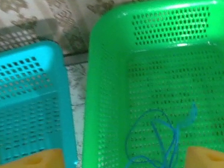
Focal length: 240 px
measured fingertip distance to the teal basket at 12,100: 410 mm
